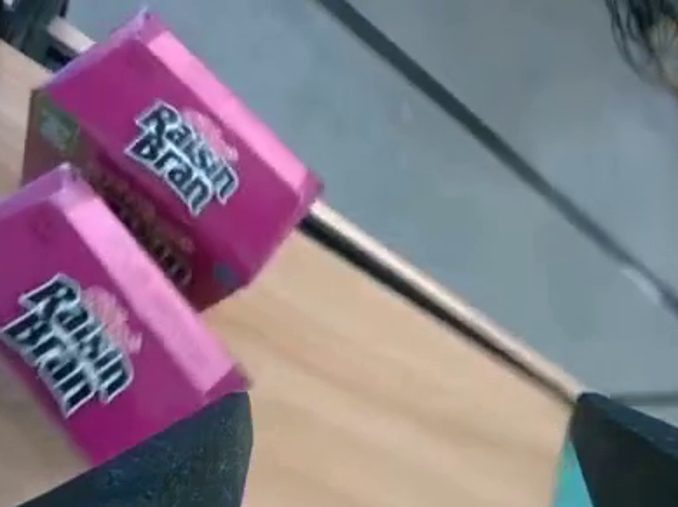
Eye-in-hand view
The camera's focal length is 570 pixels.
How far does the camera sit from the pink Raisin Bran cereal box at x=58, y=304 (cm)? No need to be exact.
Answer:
Approx. 13 centimeters.
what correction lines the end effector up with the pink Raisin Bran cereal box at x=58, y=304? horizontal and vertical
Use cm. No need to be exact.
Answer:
8 centimeters to the left, 1 centimeter up.
